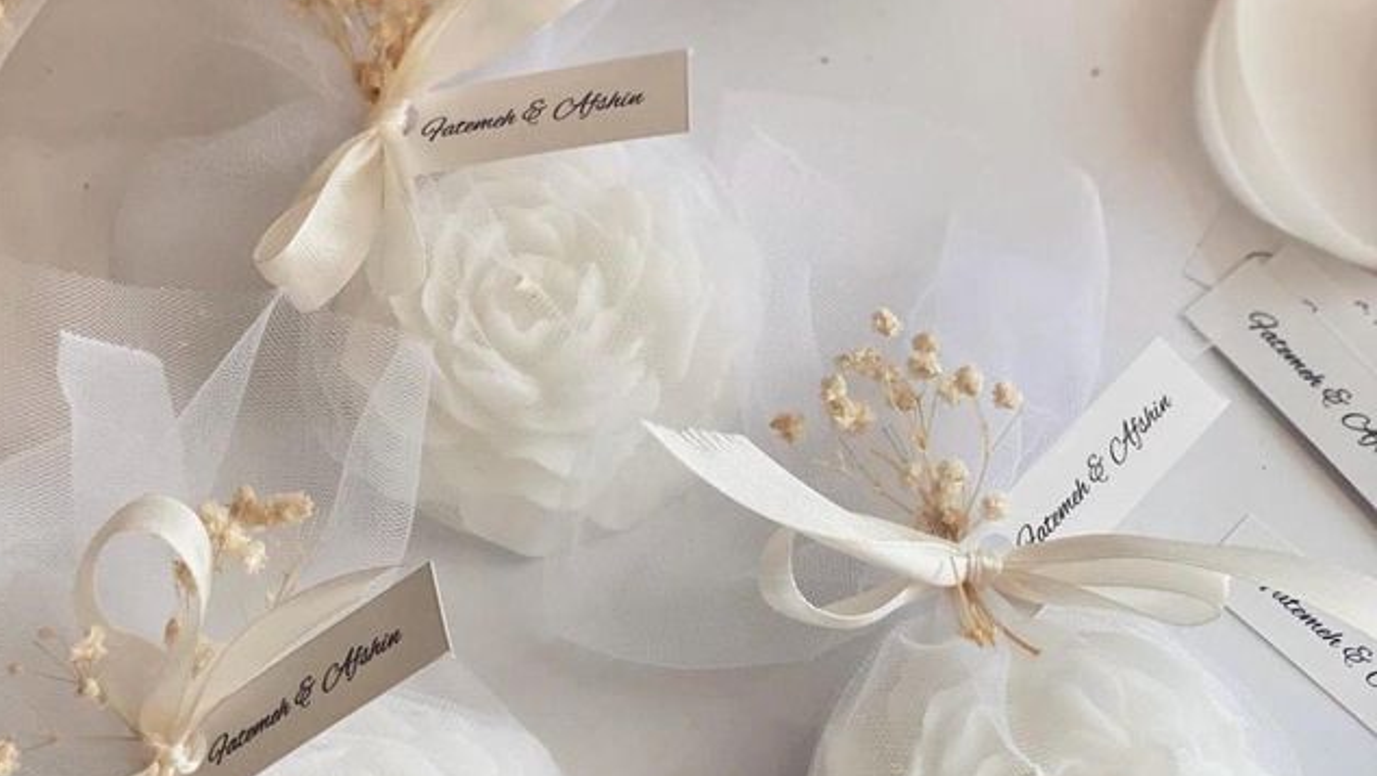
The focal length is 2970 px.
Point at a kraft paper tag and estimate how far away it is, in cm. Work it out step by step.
Position in the image: (548, 111)
Endpoints: (407, 138), (687, 88)
Apparent size = √((687 - 407)² + (138 - 88)²) = 284 px
Real size ≈ 3.7 cm
Distance = focal length · real size / apparent size = 2970 · 3.7 / 284 = 38.7 cm
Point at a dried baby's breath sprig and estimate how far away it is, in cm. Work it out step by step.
Position in the image: (911, 431)
Endpoints: (872, 318), (1028, 648)
Apparent size = √((1028 - 872)² + (648 - 318)²) = 365 px
Real size ≈ 4.7 cm
Distance = focal length · real size / apparent size = 2970 · 4.7 / 365 = 38.2 cm
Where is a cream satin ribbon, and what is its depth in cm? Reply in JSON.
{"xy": [159, 722], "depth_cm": 36.3}
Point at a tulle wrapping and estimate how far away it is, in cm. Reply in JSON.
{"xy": [502, 238], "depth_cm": 38.1}
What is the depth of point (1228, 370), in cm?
40.6
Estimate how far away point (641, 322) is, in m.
0.378
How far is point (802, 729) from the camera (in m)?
0.390
